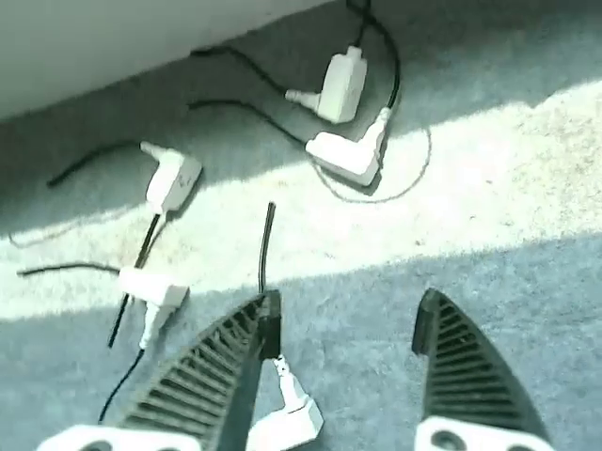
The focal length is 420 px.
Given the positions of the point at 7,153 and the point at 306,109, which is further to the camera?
the point at 7,153

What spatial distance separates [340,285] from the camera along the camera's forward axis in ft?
1.086

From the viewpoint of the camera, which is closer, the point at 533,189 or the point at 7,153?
the point at 533,189

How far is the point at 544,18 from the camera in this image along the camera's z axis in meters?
0.328

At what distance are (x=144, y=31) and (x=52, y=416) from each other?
0.352 meters

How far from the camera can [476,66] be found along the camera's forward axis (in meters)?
0.336

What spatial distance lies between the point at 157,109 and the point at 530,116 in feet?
1.112

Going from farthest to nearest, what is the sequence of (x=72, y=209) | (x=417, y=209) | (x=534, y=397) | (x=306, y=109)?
(x=72, y=209), (x=306, y=109), (x=417, y=209), (x=534, y=397)

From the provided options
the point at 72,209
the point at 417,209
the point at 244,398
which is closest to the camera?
the point at 244,398

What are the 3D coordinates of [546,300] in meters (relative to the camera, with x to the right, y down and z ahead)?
(0.158, 0.050, 0.286)

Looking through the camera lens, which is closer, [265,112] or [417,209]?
[417,209]

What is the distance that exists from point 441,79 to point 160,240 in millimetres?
281

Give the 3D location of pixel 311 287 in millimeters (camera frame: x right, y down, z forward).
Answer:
(0, 49, 337)

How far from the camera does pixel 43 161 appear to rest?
1.507 ft

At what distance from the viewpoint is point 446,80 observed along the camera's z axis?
34.2cm

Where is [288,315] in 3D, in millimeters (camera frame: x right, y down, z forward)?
(-19, 71, 338)

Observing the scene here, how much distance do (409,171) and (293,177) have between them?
9.7 centimetres

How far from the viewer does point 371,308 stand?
12.59 inches

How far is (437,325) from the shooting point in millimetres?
113

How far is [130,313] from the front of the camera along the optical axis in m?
0.382

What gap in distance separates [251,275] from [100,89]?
0.906 feet

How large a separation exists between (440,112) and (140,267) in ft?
0.963

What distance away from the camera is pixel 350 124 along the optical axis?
1.174 ft
